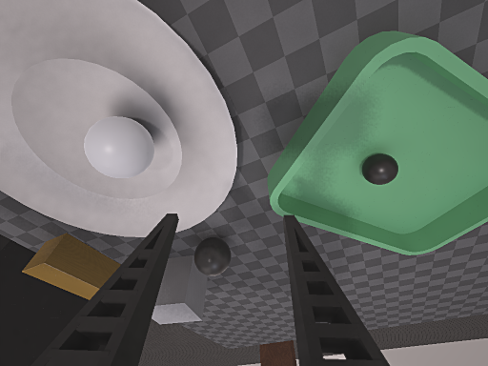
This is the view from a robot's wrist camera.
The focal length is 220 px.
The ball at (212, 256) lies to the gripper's left.
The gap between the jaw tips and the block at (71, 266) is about 10 inches.
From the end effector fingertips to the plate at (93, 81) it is 5 inches.
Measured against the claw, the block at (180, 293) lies left.
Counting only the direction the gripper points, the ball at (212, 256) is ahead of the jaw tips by 2 inches.
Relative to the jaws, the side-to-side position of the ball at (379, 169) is 4 inches right.
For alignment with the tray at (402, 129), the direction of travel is right.
